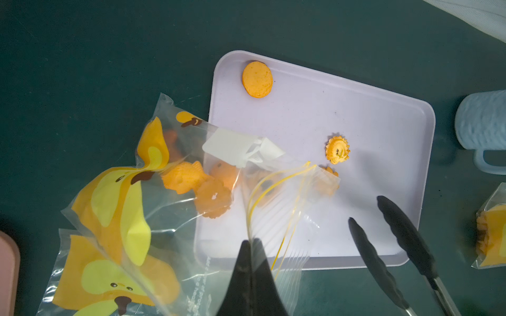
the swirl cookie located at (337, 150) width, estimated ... 3.9 cm.
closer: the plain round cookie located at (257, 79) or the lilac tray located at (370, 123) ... The plain round cookie.
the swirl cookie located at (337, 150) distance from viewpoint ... 27.0 cm.
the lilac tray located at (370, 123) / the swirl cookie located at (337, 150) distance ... 7.3 cm.
